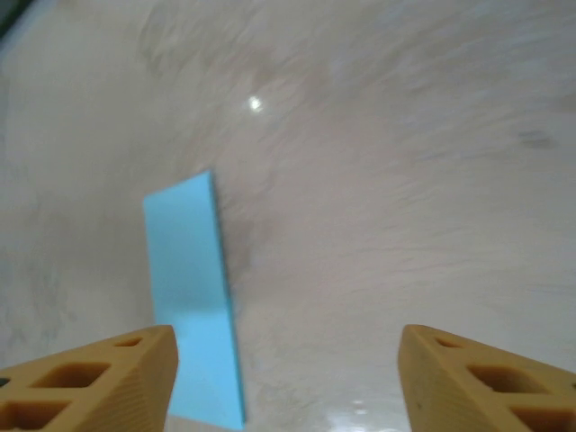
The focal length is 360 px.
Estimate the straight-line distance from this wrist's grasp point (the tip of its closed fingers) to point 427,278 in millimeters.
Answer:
126

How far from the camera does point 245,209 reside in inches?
10.53

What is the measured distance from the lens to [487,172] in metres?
0.178

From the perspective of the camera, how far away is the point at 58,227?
0.443 m

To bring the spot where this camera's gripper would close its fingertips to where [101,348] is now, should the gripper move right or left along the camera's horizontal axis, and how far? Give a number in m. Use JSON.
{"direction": "left", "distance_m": 0.041}

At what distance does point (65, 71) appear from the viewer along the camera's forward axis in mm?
437

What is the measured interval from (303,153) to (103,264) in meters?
0.269

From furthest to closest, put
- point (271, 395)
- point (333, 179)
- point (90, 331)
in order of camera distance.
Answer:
point (90, 331) > point (271, 395) > point (333, 179)

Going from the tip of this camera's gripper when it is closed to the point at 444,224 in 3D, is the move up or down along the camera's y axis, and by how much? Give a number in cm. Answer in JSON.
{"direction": "up", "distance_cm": 2.8}

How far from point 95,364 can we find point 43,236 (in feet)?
1.593

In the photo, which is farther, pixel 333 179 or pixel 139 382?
pixel 333 179

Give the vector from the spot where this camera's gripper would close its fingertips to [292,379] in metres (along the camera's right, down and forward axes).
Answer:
(0.003, 0.080, 0.148)

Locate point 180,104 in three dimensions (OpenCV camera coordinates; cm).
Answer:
(-9.3, -9.6, 31.2)

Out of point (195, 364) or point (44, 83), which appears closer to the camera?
point (195, 364)

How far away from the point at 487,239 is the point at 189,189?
225 mm

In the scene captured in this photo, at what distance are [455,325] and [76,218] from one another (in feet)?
1.353

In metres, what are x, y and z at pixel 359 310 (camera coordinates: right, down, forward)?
(0.045, 0.058, 0.215)

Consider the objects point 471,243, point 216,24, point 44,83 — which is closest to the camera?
point 471,243

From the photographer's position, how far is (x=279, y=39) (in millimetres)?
252

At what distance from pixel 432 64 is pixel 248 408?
26.1cm

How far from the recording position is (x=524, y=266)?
0.552 feet

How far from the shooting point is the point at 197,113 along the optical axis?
0.980ft

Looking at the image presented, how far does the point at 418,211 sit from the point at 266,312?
5.02 inches

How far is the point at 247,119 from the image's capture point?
26.7cm

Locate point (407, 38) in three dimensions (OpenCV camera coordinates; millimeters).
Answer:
(69, -100, 201)

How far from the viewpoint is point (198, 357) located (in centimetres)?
29.5

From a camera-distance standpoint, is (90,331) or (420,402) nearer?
(420,402)
